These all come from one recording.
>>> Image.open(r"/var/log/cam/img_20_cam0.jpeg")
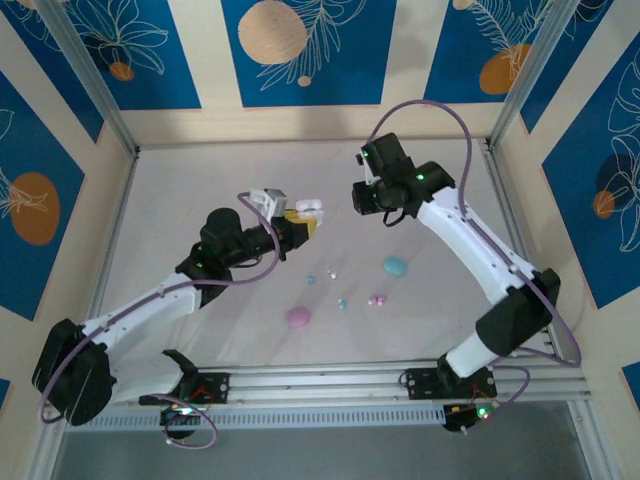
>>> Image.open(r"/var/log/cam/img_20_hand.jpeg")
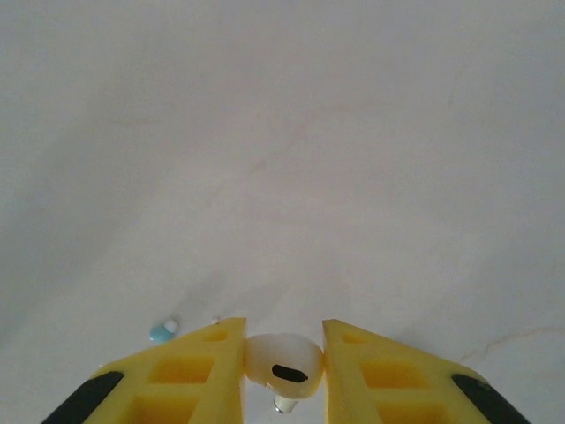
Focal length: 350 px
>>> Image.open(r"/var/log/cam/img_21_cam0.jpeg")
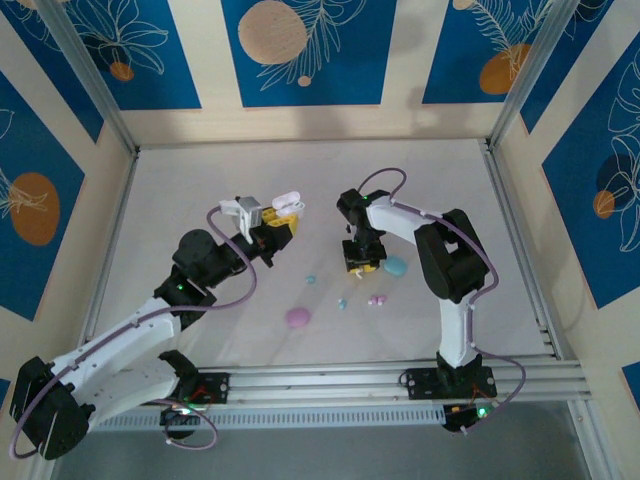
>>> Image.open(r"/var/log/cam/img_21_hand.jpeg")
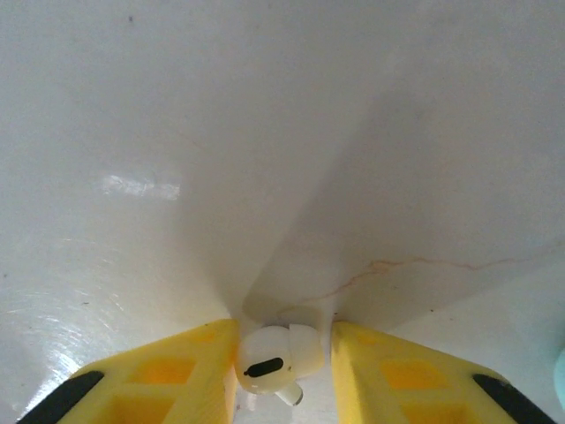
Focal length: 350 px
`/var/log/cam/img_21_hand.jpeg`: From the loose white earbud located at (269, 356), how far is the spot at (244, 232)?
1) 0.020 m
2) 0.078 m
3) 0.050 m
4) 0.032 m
4

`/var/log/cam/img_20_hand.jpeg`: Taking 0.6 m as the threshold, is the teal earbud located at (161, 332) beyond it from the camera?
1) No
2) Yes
1

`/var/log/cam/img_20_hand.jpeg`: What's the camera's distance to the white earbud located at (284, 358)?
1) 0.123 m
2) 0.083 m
2

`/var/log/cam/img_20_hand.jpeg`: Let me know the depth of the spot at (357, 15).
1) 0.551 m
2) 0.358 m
2

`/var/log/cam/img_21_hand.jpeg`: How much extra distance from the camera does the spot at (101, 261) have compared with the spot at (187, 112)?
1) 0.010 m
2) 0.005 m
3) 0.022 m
3

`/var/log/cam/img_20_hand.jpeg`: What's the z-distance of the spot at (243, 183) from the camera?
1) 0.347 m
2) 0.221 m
1

